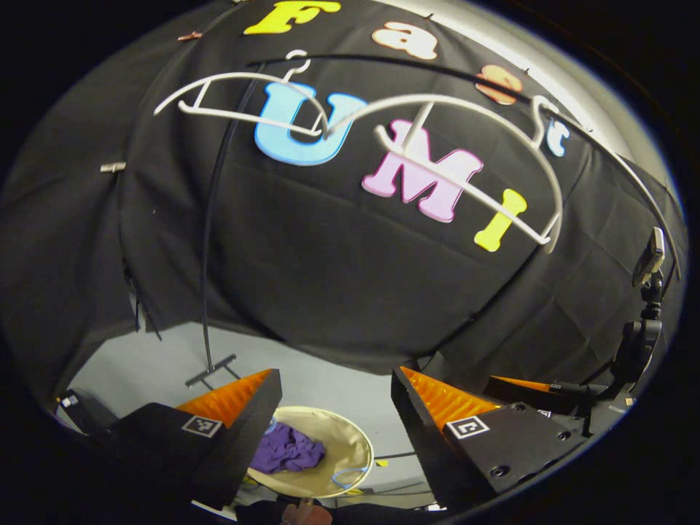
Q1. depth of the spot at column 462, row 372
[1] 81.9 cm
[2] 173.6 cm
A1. 1

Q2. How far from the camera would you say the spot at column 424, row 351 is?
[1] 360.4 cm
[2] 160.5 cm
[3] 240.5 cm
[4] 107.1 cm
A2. 4

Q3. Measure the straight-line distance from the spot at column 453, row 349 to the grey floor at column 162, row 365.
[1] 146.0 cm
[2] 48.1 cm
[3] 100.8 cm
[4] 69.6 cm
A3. 1

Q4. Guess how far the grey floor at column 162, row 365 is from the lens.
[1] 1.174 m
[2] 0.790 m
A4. 2

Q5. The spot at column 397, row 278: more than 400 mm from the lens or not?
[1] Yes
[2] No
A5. 1

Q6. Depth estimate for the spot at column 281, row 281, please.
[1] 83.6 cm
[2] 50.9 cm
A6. 1

